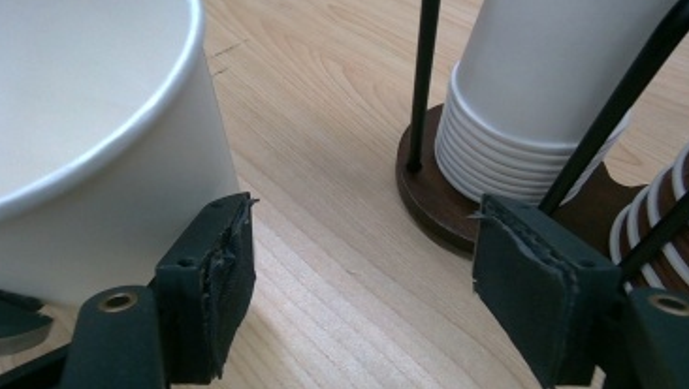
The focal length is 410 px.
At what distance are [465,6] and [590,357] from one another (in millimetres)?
326

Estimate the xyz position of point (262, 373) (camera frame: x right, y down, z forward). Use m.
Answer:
(-0.034, 0.074, 0.166)

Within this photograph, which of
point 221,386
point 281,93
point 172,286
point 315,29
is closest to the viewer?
point 172,286

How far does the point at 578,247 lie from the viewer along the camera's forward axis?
74 mm

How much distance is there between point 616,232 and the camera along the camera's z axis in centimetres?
18.2

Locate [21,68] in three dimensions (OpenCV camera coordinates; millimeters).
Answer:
(-101, -39, 122)

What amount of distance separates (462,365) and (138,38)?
0.17 metres

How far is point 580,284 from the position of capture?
0.07m

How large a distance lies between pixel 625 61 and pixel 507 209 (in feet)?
0.29

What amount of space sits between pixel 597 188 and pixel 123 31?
8.51 inches

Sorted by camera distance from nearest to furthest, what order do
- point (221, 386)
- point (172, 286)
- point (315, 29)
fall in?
point (172, 286)
point (221, 386)
point (315, 29)

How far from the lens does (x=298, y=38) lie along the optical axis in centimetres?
31.5

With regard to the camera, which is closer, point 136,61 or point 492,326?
point 136,61

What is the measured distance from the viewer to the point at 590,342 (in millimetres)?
70

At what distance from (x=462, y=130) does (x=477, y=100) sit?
1.7 centimetres

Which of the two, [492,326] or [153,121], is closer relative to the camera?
[153,121]

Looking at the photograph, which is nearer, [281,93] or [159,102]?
[159,102]

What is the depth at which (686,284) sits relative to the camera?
0.472 ft

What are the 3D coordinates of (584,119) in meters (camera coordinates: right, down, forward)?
(0.089, -0.028, 0.154)

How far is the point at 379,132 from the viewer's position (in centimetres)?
24.9

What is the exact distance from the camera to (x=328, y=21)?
0.33 meters

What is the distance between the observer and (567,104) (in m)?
0.15
